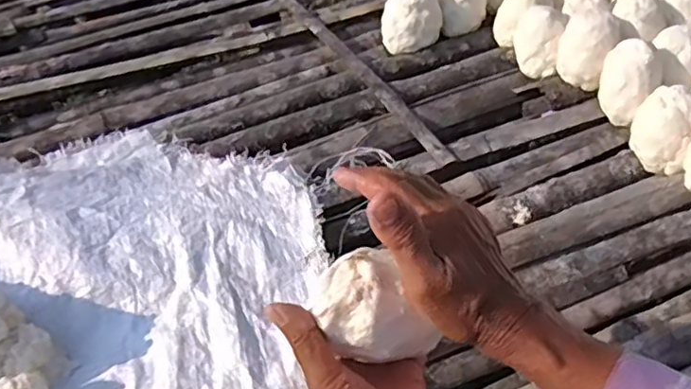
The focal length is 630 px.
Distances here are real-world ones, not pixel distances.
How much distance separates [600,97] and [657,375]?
51.6 cm

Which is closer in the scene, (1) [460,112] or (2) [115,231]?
(2) [115,231]

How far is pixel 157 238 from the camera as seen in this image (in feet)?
2.448

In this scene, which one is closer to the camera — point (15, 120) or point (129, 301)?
point (129, 301)

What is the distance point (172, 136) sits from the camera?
89.5cm

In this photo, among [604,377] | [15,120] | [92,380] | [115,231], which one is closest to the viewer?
[604,377]

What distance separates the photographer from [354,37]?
1.015m

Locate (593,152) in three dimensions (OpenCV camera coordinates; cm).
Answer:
(31.4, -5.2, 75.5)

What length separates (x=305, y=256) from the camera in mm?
709

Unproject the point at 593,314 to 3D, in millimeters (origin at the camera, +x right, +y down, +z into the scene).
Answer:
(262, 126, 632)

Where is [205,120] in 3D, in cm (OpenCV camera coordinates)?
(-19.3, -10.5, 91.4)

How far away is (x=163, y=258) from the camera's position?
2.395 feet

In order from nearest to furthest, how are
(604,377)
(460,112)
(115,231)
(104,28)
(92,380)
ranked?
(604,377) → (92,380) → (115,231) → (460,112) → (104,28)

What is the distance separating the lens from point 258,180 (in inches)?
31.20

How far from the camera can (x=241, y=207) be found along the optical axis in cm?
76.8

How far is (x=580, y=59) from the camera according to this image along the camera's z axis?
77.9 cm

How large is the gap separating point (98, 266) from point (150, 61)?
0.418 meters

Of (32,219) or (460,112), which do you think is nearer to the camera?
(32,219)

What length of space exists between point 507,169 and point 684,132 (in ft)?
0.683

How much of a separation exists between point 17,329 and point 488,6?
0.767 meters

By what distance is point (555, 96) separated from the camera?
82.1 cm

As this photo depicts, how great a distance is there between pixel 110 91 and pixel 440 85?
0.512 metres

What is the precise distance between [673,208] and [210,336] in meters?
0.527
